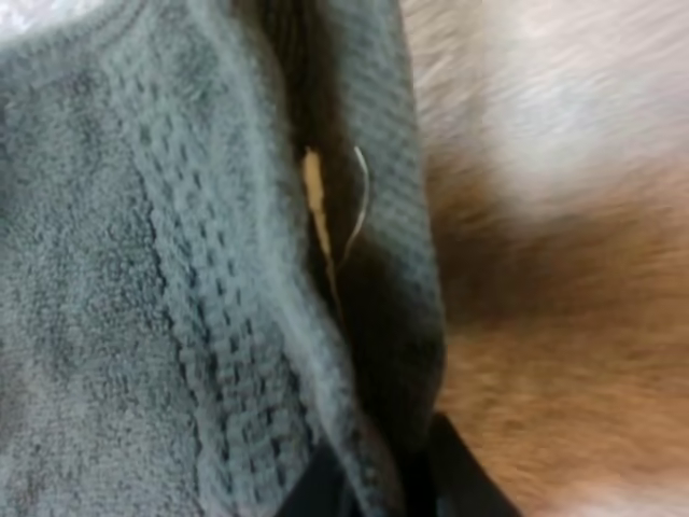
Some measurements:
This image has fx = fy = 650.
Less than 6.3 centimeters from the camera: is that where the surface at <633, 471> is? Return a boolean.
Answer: False
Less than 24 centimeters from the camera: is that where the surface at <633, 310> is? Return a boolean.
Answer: True
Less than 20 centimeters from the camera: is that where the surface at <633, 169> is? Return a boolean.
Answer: True
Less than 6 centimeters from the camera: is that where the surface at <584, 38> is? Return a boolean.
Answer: False
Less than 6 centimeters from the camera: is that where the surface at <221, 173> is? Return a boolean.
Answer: False
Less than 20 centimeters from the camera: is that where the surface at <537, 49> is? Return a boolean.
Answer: True
